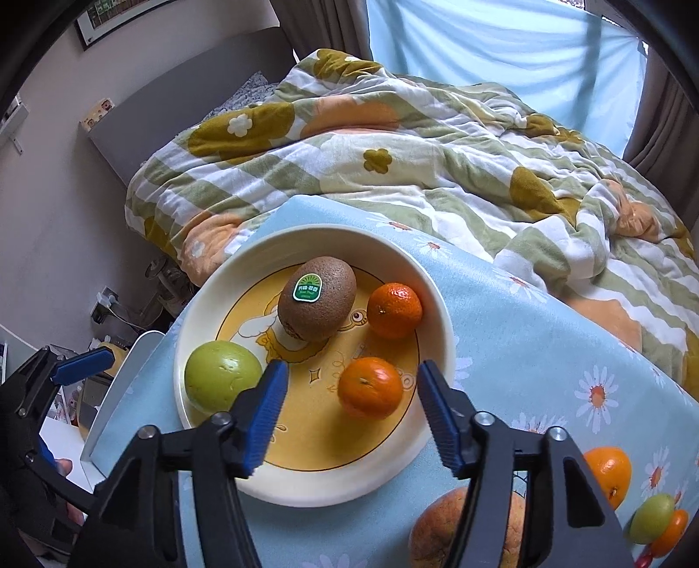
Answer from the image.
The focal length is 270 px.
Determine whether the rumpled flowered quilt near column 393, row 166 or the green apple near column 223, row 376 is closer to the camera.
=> The green apple
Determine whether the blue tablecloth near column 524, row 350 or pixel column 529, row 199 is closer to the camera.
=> The blue tablecloth near column 524, row 350
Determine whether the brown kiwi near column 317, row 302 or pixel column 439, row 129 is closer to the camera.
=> The brown kiwi near column 317, row 302
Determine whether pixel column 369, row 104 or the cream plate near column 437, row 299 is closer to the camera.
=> The cream plate near column 437, row 299
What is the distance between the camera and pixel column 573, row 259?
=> Approximately 30.1 cm
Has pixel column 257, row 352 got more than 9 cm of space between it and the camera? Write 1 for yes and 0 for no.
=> 1
